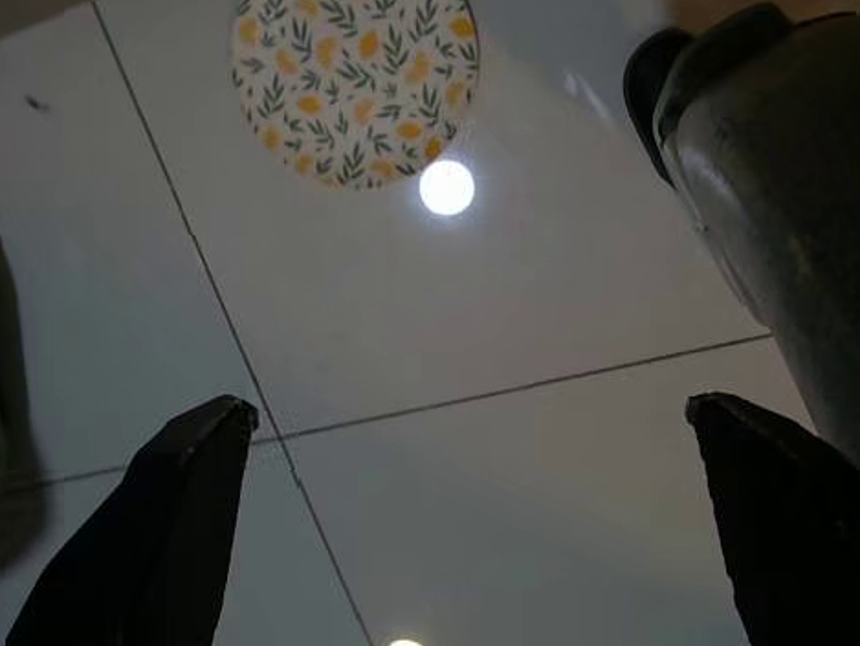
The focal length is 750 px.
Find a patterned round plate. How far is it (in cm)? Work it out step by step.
Position in the image: (352, 30)
Opposite edges: (240, 4), (467, 105)
Size in the image = sqrt((467 - 240)**2 + (105 - 4)**2) = 248 px
Physical size ~ 19.2 cm
Distance from the camera = focal length * physical size / size in the image = 750 * 19.2 / 248 = 58.1 cm
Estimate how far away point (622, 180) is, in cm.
60.0
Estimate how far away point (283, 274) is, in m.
0.66
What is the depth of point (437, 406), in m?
0.70
